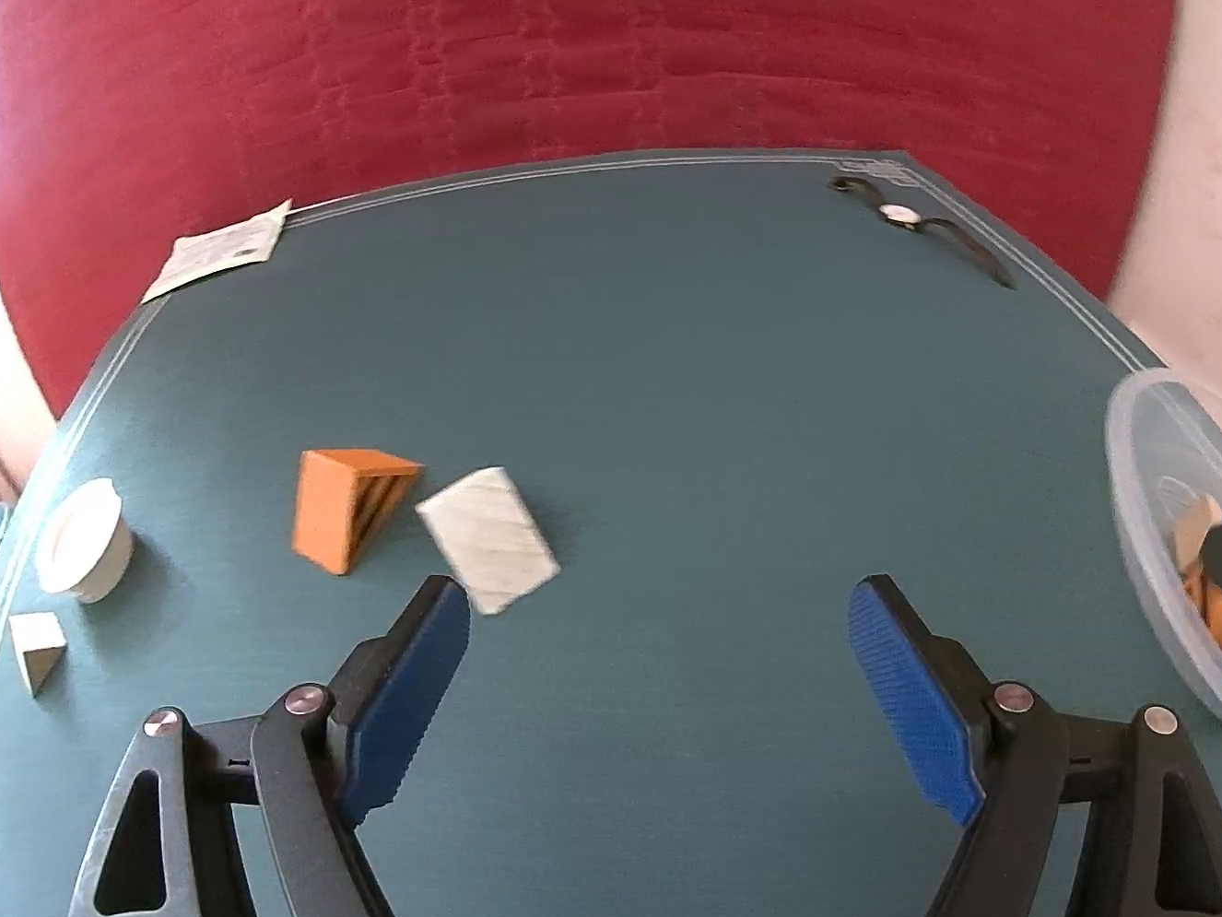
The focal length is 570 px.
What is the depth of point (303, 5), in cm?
32.2
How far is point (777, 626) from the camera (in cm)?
17.1
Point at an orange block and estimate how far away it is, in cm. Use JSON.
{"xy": [349, 492], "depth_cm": 17.6}
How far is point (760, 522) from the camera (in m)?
0.201
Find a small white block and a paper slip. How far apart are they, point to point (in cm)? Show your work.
Small white block: pixel (477, 521), depth ≈ 17.4 cm
Paper slip: pixel (247, 242), depth ≈ 37.5 cm
Difference in the image plane ≈ 35.3 cm
Depth difference = 37.5 - 17.4 = 20.1 cm
Distance = √(difference in the image plane² + depth difference²) = √(35.3² + 20.1²) = 40.6 cm
